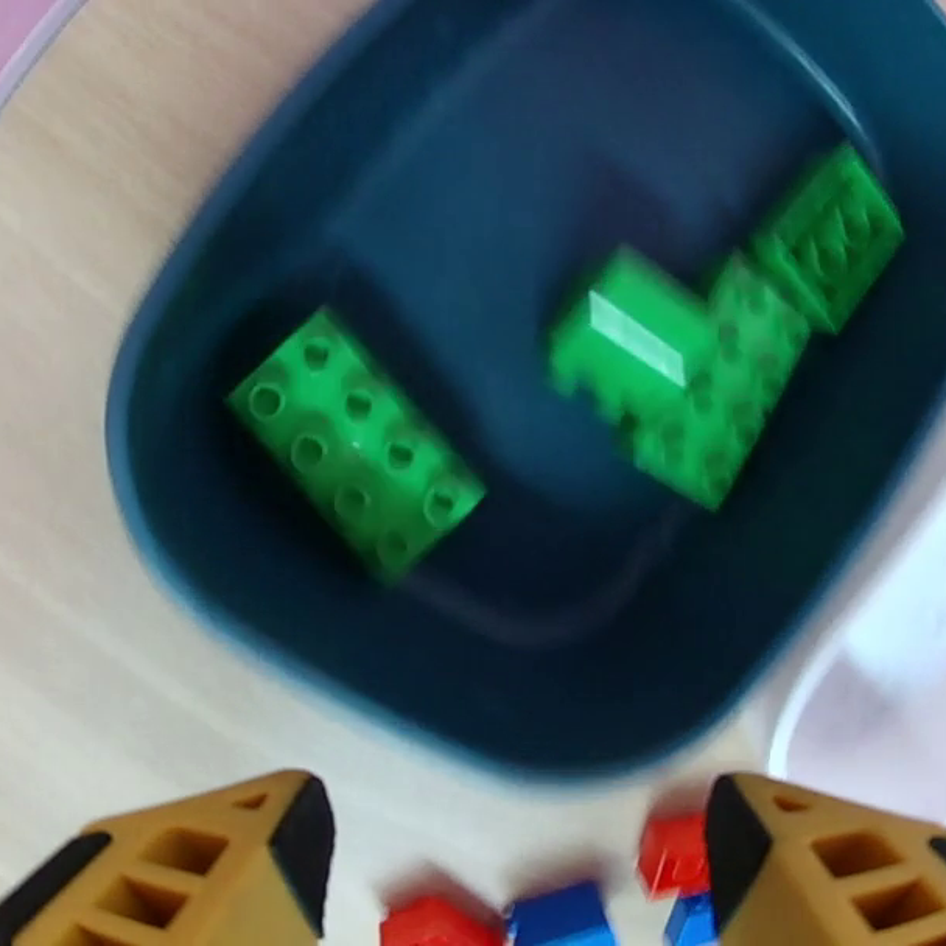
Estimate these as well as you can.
Seen from the reverse side of a transparent slide of this photo, which side of the small green brick seen at (385, 481) is the blue brick seen at (562, 918) on: left or right?
Left
Pushing the small green brick seen at (385, 481) over toward the blue brick seen at (562, 918): left or right, camera view?
Right
